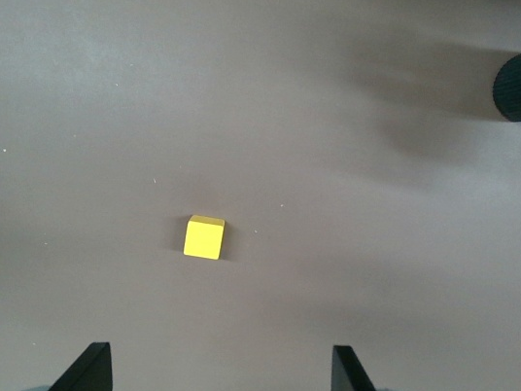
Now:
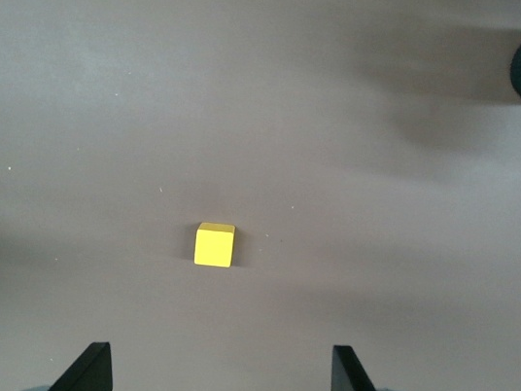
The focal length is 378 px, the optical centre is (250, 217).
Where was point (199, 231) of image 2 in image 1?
[190, 223]
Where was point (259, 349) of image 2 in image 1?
[241, 342]
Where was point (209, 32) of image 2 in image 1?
[211, 31]
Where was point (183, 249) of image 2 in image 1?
[173, 240]
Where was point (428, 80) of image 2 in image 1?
[417, 91]
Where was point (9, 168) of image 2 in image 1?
[4, 150]
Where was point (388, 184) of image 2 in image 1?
[374, 188]
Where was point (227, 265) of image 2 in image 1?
[216, 257]
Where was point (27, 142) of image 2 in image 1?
[25, 126]
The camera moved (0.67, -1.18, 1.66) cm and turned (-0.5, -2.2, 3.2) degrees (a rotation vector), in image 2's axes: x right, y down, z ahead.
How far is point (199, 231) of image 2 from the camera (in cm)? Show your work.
Same point in image 1: (190, 223)
Lens distortion: small
With the camera's turn undone = (190, 223) rotated by (0.5, 2.2, -3.2) degrees = (205, 223)
Shift in y = 223 − 231 = -8 px, too small to triangulate
Estimated depth ≈ 51.2 cm
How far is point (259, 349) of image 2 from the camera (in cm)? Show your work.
Same point in image 1: (241, 342)
Lens distortion: small
With the camera's turn undone = (241, 342) rotated by (0.5, 2.2, -3.2) degrees = (262, 338)
Shift in y = 338 − 349 = -11 px
Pixels from centre = 338 − 217 = 121 px
Depth = (focal length × move down − pixels from centre × move ahead) / shift = (378 × (-1.18) − 121 × 1.66) / (-11) = (-446.04 − 200.86) / (-11) = -646.9 / (-11) = 58.8 cm
